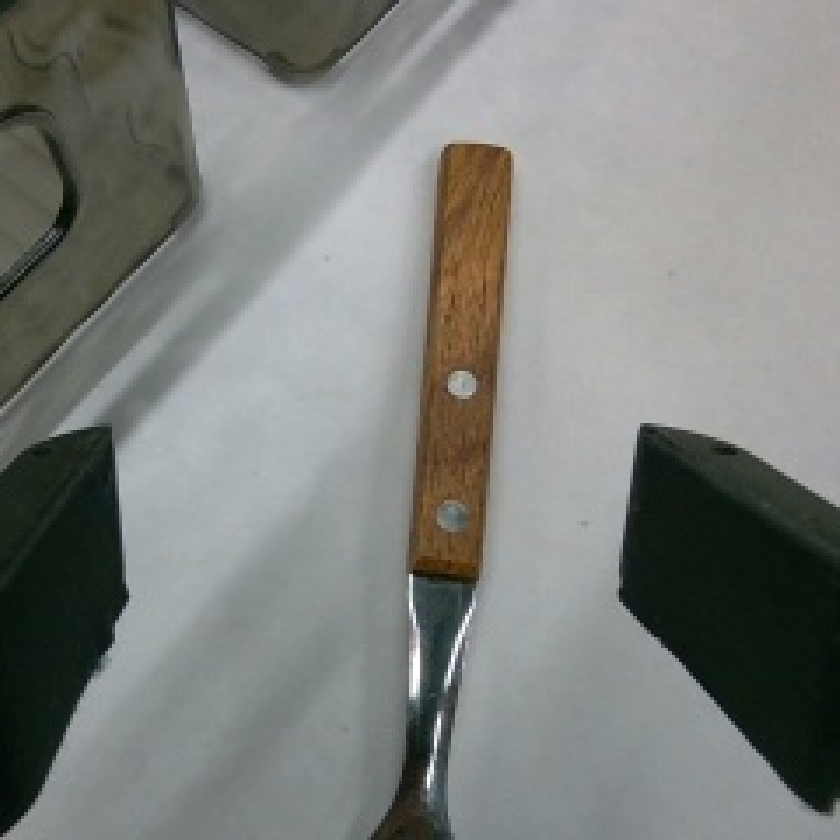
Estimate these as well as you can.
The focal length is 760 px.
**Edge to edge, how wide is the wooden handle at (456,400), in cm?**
approx. 1.4 cm

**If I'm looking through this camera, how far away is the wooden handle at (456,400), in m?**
approx. 0.149 m

